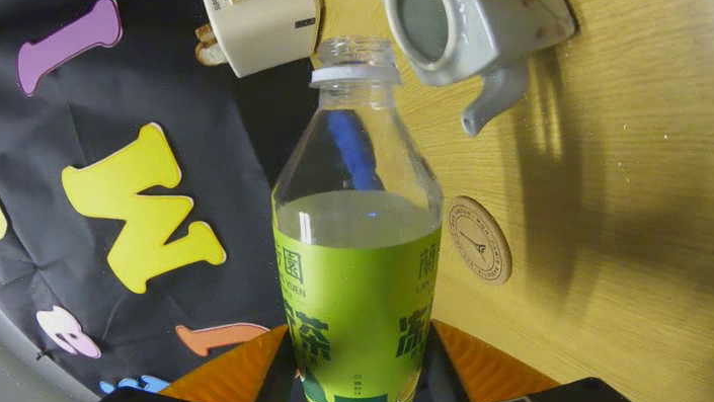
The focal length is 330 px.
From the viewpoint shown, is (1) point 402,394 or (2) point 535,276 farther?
(2) point 535,276

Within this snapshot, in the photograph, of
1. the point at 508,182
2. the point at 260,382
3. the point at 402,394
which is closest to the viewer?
the point at 260,382

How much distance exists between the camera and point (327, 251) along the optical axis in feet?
0.30

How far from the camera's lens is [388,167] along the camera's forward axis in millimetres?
94

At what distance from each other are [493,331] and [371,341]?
293 mm

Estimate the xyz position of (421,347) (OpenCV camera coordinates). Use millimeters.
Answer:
(27, 69, 119)

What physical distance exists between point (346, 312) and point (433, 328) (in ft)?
0.19

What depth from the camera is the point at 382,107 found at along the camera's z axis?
0.10 metres

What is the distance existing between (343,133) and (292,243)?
0.04m

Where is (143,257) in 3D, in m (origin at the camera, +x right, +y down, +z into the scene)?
(-0.436, 0.134, 0.550)

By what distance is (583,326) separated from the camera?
0.17 m

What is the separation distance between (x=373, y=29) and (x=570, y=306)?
33.1 centimetres

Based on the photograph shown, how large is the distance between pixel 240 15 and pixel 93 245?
60.7 cm

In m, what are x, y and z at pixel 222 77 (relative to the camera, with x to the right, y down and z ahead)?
(-0.254, -0.263, 0.531)

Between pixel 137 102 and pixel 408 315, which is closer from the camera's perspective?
pixel 408 315

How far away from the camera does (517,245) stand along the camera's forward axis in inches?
8.99

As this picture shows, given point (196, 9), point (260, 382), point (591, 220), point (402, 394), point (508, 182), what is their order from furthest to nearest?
point (196, 9), point (508, 182), point (591, 220), point (402, 394), point (260, 382)

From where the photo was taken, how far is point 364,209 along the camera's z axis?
3.56 inches

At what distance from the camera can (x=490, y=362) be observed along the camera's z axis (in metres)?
0.10

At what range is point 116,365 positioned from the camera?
1.914 ft

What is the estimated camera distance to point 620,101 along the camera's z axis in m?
0.10

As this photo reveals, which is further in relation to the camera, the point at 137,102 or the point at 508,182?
the point at 137,102

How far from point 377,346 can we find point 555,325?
19.6cm
